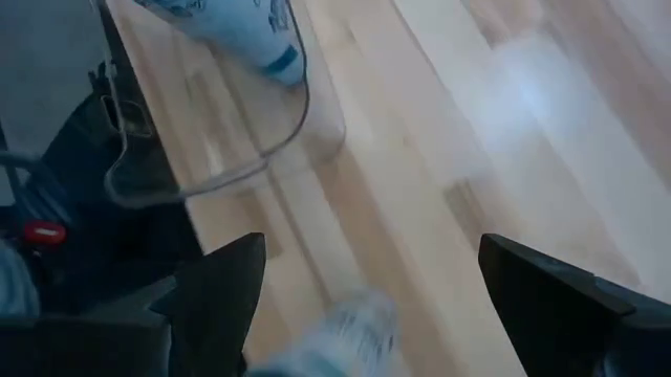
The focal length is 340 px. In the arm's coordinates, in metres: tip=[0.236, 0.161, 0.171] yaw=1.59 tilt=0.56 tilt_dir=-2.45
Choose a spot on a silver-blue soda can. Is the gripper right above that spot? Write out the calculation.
Silver-blue soda can: pixel (245, 25)
Going straight down, the gripper lands at: (433, 227)
Error right in the picture ≈ -0.106 m
Error up in the picture ≈ 0.135 m
Picture right, in the arm's axes = (cos(yaw), sin(yaw)) = (cos(1.59), sin(1.59)) = (-0.019, 1.000)
Picture up, in the arm's axes = (-sin(yaw), cos(yaw)) = (-1.000, -0.019)
Move = error right * picture right + error up * picture up = -0.106 * (-0.019, 1.000) + 0.135 * (-1.000, -0.019) = (-0.133, -0.109) m
Target = tip + move = (0.236, 0.161) + (-0.133, -0.109) = (0.103, 0.052) m
Length of the move = sqrt((-0.133)^2 + (-0.109)^2) = 0.172 m
Lined up (within 0.02 m)? 0.172 >= 0.02, so no
